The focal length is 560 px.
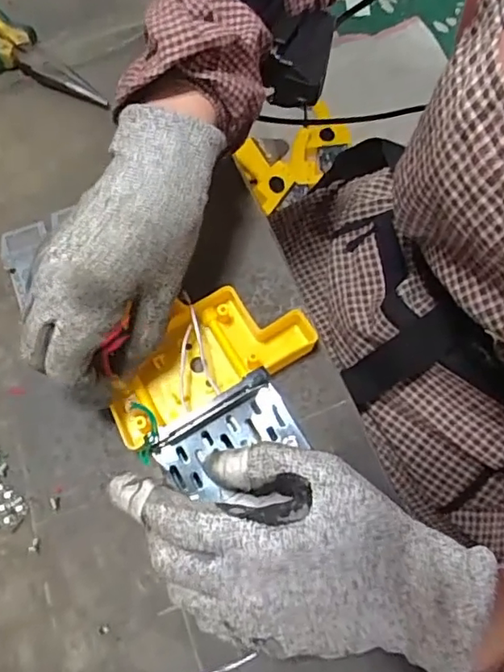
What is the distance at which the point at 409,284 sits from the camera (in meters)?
0.460

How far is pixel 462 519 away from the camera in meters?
0.517

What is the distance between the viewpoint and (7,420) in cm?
34.5

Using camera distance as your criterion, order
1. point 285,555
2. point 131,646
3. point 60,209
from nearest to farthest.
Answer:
point 285,555, point 131,646, point 60,209

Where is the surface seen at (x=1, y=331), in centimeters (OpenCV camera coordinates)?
(-16.5, -0.3, 36.7)

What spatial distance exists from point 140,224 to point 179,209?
2.3cm

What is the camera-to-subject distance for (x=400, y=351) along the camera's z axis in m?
0.454

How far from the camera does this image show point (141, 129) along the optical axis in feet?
0.951

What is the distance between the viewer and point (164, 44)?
27.4 centimetres

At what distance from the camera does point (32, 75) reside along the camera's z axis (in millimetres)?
431

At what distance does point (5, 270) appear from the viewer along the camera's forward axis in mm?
380

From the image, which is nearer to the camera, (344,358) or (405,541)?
(405,541)

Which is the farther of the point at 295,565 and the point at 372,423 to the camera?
the point at 372,423

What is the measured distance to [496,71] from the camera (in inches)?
10.02

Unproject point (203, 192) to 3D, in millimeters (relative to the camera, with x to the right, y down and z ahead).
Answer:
(-26, -78, 297)

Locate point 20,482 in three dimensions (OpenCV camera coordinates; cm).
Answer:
(-13.5, 8.5, 32.9)

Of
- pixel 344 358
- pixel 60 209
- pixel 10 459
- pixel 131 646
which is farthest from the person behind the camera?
pixel 344 358

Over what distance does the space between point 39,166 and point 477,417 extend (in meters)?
0.398

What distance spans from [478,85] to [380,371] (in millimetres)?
258

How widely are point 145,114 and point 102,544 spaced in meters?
0.238

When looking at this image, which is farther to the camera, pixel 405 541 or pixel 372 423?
pixel 372 423

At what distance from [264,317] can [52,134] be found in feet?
0.728
